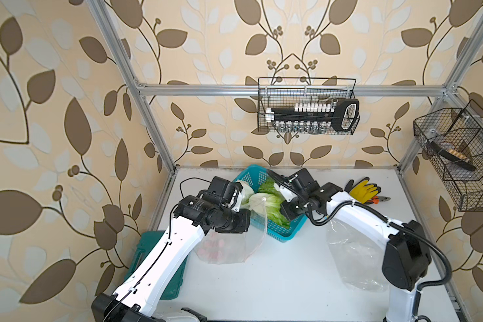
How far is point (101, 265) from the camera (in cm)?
78.2
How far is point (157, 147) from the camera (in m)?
1.147
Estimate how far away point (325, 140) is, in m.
1.143
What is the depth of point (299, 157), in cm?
122.2
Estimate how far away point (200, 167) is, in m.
1.253
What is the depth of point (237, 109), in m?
1.018
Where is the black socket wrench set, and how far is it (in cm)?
(340, 115), 85.5 cm
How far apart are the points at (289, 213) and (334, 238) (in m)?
0.293
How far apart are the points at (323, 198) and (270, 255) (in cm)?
41.0
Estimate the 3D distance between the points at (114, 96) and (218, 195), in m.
0.623
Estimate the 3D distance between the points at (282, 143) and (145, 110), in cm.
59.9
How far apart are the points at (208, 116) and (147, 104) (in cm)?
25.2
